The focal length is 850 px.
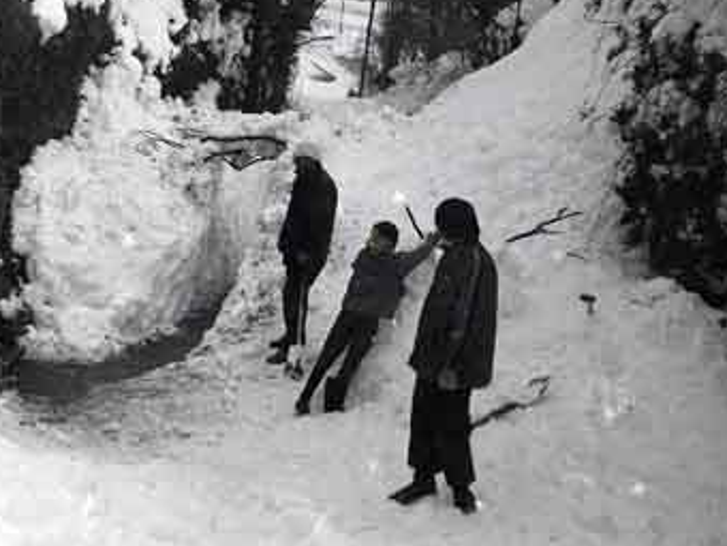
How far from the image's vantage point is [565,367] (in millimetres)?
6245

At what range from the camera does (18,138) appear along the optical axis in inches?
390

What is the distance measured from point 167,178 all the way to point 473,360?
8.29 meters

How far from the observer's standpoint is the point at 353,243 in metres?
8.83

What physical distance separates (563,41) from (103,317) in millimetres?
7163

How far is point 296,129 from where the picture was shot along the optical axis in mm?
12913

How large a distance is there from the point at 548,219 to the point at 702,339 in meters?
2.18

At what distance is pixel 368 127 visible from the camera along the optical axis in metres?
12.3

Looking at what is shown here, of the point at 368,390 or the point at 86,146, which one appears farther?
the point at 86,146

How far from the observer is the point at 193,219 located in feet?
38.0

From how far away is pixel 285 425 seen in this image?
6.39m

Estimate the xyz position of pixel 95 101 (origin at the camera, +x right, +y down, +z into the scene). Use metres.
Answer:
(-3.89, -2.48, 12.18)

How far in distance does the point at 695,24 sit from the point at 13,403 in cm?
669

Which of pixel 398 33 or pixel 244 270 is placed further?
pixel 398 33

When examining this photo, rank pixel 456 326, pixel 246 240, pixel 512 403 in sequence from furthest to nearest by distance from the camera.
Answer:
pixel 246 240, pixel 512 403, pixel 456 326

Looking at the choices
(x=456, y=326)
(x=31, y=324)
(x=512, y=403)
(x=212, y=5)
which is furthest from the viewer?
(x=212, y=5)

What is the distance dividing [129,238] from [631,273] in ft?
20.3

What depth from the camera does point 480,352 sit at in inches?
184

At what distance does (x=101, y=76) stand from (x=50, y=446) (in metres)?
7.91

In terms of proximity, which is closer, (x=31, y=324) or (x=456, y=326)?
(x=456, y=326)

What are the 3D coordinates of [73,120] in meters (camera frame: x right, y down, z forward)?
(-4.02, -2.11, 11.67)

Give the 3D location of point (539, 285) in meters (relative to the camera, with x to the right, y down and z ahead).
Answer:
(1.47, 0.11, 7.16)

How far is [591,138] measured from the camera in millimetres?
8915
